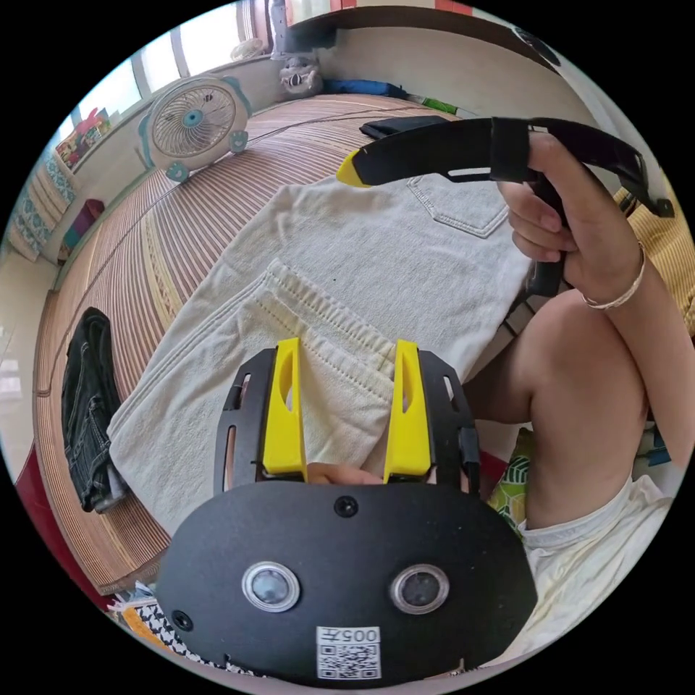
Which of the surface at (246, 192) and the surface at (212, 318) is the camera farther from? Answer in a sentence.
The surface at (246, 192) is further away.
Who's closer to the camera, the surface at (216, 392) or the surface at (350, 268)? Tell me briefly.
Closer: the surface at (216, 392)
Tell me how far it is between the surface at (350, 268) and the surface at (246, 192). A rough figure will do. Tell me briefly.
Best guess: 35 centimeters.
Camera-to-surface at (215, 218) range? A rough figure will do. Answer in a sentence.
The depth is 32 centimeters.
